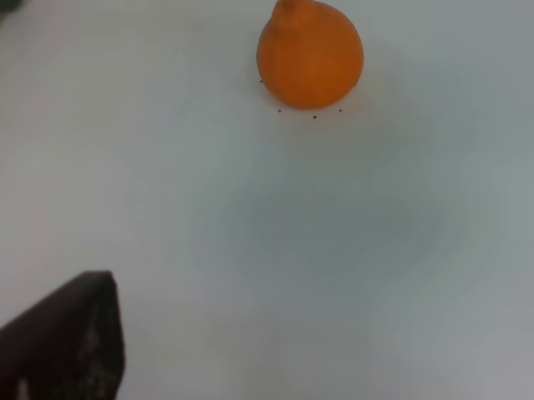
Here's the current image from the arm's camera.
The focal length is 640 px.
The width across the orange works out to 7.6 centimetres.
